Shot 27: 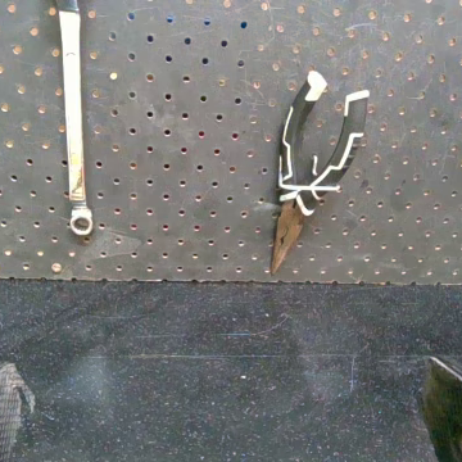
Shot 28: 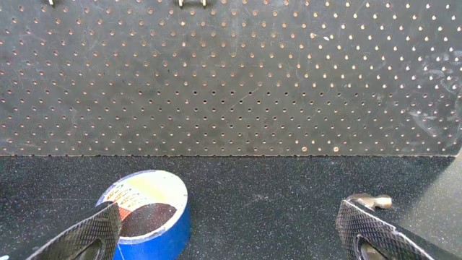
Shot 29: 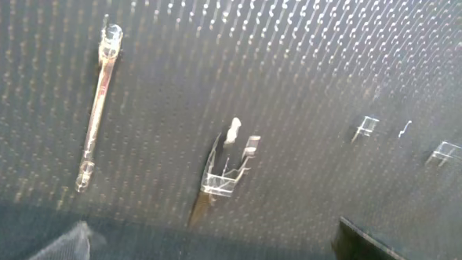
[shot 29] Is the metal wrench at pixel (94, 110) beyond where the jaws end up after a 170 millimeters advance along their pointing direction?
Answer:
Yep
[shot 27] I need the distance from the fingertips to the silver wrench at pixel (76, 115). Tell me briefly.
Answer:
Around 256 millimeters, I'd say.
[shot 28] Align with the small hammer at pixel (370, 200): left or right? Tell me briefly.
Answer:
Going by the photo, right.
